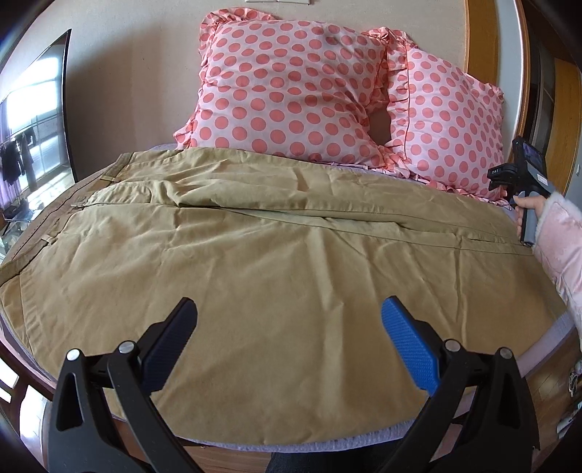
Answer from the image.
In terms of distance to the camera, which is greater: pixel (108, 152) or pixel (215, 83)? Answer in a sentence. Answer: It's pixel (108, 152).
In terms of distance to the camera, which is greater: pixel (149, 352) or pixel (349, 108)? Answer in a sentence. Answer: It's pixel (349, 108).
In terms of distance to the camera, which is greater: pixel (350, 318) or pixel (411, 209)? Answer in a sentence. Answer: It's pixel (411, 209).
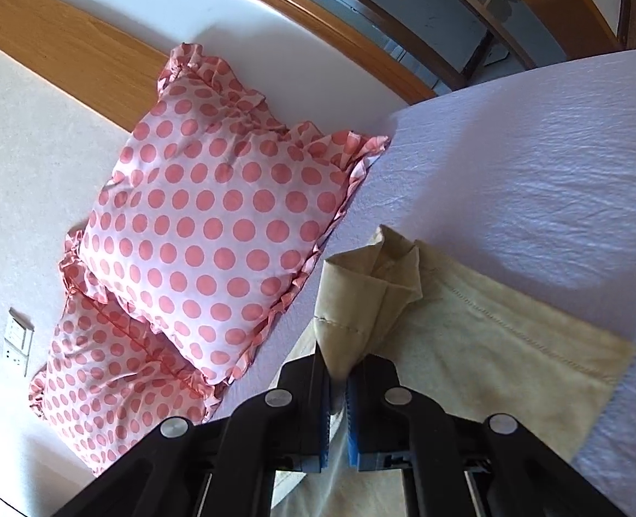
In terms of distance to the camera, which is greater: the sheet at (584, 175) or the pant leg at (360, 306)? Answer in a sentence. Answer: It's the sheet.
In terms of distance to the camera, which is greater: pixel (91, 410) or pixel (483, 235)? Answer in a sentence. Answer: It's pixel (91, 410).
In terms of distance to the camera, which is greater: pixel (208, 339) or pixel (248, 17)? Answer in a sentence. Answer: It's pixel (248, 17).
